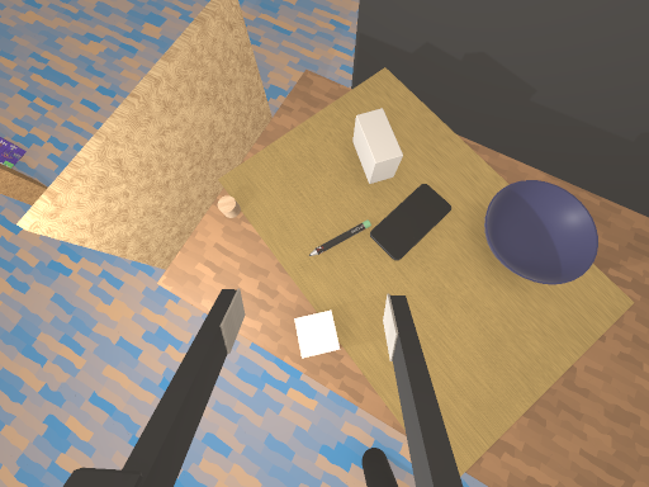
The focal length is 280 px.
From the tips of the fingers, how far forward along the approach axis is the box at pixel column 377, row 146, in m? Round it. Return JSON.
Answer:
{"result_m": 0.39}
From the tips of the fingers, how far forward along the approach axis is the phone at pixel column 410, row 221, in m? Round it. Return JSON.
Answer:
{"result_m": 0.36}
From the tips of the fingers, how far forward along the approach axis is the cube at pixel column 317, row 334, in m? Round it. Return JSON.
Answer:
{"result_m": 0.18}
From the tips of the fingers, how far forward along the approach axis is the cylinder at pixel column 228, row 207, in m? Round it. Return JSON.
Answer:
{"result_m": 0.35}
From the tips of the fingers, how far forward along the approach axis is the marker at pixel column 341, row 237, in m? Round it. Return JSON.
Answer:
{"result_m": 0.33}
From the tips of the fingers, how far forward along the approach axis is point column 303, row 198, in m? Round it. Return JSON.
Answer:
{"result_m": 0.40}
